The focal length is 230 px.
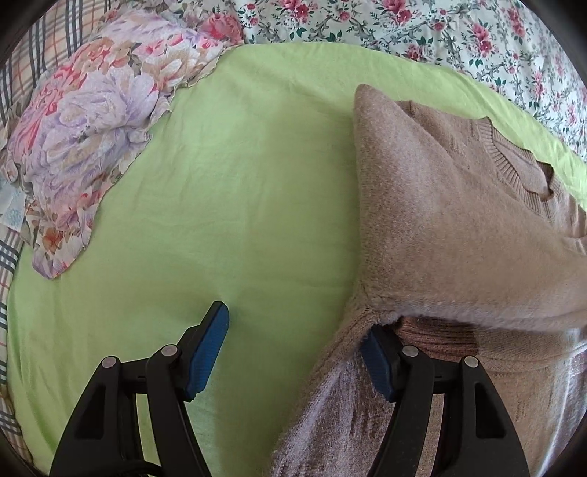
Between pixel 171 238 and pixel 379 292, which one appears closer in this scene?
pixel 379 292

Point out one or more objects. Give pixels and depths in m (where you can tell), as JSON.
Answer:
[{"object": "green sheet", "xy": [239, 183], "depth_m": 0.165}, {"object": "crumpled floral garment", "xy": [91, 121]}, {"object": "brown ribbed band", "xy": [436, 334]}, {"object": "beige fuzzy sweater", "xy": [458, 228]}, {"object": "rose-print bedcover", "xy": [403, 26]}]

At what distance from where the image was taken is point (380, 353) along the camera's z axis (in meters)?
0.076

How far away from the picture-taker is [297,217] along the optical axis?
0.147 m

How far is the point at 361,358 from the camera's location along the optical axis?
99mm

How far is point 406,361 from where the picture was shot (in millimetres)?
67

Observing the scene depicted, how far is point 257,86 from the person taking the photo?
8.38 inches

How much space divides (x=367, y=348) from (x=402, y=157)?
0.372 feet

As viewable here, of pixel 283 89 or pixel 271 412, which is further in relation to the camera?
pixel 283 89

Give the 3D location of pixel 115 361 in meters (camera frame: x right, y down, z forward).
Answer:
(-0.069, 0.045, 0.062)

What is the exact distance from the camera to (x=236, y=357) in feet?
0.360

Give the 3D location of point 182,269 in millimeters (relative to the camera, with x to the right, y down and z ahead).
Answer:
(-69, 14, 135)

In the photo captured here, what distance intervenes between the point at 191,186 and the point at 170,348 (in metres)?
0.134

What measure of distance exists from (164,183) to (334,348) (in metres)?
0.188

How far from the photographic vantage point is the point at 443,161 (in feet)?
0.453

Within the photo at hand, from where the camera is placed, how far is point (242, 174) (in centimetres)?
16.8

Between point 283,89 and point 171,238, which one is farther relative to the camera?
point 283,89

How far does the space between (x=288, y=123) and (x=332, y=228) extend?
11.8cm
